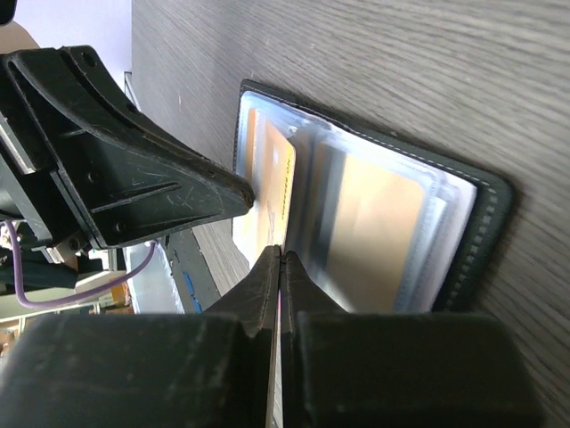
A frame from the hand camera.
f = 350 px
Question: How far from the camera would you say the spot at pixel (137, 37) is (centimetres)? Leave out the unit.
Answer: 51.7

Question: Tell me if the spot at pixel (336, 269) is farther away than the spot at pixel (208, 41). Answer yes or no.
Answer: no

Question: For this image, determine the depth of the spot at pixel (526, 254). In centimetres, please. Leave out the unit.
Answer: 8.3

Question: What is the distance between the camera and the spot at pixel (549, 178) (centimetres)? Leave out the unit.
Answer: 7.7

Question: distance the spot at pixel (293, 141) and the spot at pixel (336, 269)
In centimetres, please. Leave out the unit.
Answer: 5.9

